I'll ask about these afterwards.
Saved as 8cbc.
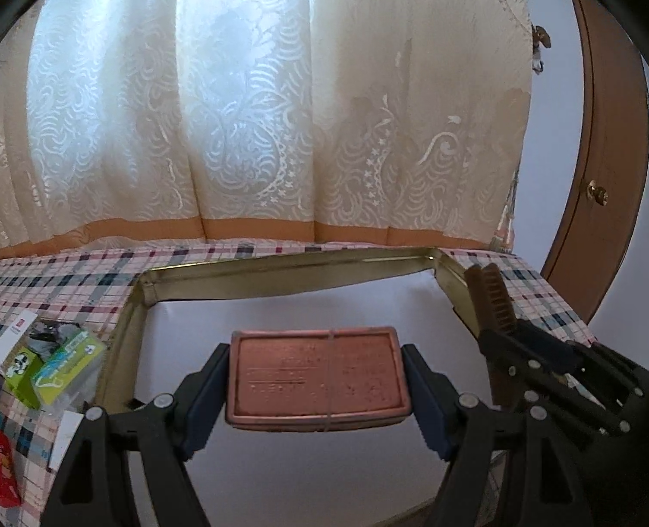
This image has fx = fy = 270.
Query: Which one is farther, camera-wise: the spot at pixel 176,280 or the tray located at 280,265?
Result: tray located at 280,265
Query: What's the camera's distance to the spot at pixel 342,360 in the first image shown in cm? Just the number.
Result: 9.7
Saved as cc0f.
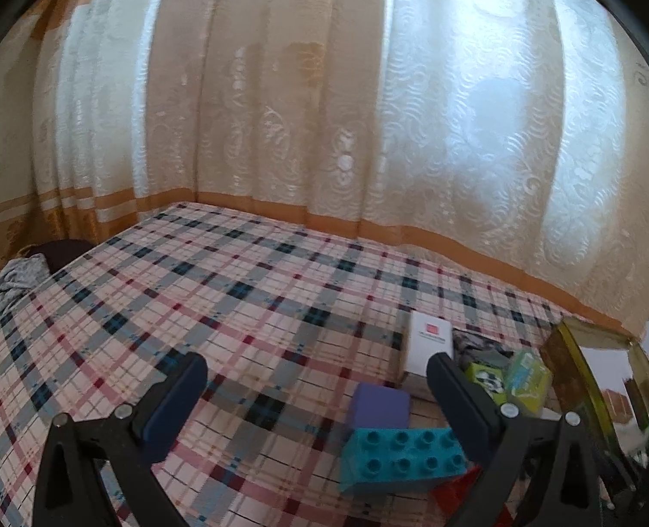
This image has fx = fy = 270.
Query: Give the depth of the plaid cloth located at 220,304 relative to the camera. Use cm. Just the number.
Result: 23.6
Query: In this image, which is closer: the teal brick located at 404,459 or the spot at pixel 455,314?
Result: teal brick located at 404,459
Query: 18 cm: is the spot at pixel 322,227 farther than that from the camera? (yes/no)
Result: Yes.
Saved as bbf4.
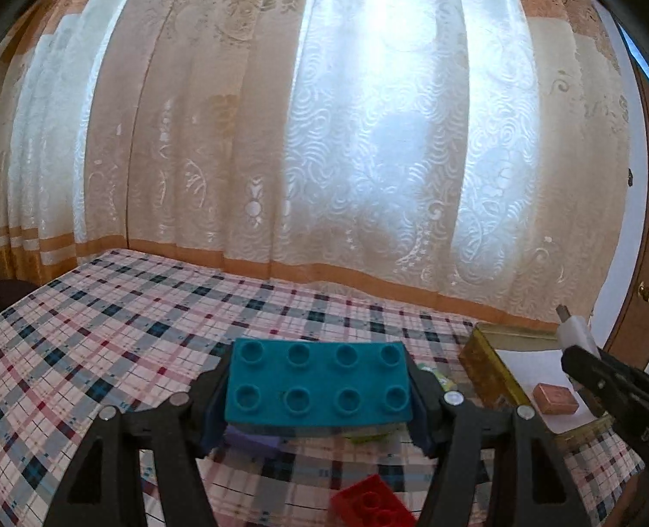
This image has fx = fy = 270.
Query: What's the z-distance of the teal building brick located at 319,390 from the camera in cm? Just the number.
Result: 7.8
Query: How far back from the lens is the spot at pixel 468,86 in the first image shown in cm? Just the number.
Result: 25.7
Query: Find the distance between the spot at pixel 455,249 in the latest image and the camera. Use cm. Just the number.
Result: 38.6
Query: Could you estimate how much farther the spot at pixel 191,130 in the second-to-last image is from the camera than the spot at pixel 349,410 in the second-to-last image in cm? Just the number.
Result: 22.9
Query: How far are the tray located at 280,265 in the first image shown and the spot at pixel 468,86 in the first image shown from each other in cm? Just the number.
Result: 33.9
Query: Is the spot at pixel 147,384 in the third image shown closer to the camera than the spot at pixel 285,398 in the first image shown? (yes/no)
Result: No.
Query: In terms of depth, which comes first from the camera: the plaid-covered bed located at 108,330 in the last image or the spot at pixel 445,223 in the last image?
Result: plaid-covered bed located at 108,330 in the last image
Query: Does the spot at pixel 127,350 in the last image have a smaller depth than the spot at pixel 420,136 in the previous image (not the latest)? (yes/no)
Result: Yes.
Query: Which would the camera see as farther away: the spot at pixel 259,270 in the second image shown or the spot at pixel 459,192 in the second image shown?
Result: spot at pixel 459,192 in the second image shown
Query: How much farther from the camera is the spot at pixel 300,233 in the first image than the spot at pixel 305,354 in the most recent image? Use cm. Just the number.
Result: 25.7
